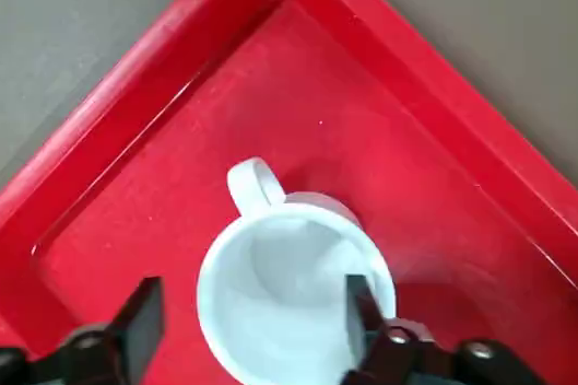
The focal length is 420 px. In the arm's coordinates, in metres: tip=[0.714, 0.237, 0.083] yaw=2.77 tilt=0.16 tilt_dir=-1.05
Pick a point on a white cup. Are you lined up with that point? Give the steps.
White cup: pixel (295, 295)
Where the gripper would land: (275, 250)
Gap right in the image ≈ 0.010 m
Gap up in the image ≈ -0.020 m
Image right, in the arm's axes = (cos(yaw), sin(yaw)) = (cos(2.77), sin(2.77)) = (-0.932, 0.363)
Image up, in the arm's axes = (-sin(yaw), cos(yaw)) = (-0.363, -0.932)
Move = gap right × image right + gap up × image up = 0.010 × (-0.932, 0.363) + (-0.020) × (-0.363, -0.932) = (-0.002, 0.022) m
Target = tip + move = (0.714, 0.237) + (-0.002, 0.022) = (0.712, 0.259) m
Distance to move = √((-0.002)² + 0.022²) = 0.022 m
Lined up (within 0.02 m)? 0.022 ≥ 0.02, so no
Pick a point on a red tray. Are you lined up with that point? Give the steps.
Red tray: pixel (127, 160)
Where the gripper would land: (275, 250)
Gap right in the image ≈ -0.088 m
Gap up in the image ≈ 0.042 m
Image right, in the arm's axes = (cos(yaw), sin(yaw)) = (cos(2.77), sin(2.77)) = (-0.932, 0.363)
Image up, in the arm's axes = (-sin(yaw), cos(yaw)) = (-0.363, -0.932)
Move = gap right × image right + gap up × image up = -0.088 × (-0.932, 0.363) + 0.042 × (-0.363, -0.932) = (0.067, -0.071) m
Target = tip + move = (0.714, 0.237) + (0.067, -0.071) = (0.781, 0.166) m
Distance to move = √(0.067² + (-0.071)²) = 0.098 m
Lined up (within 0.02 m)? 0.098 ≥ 0.02, so no
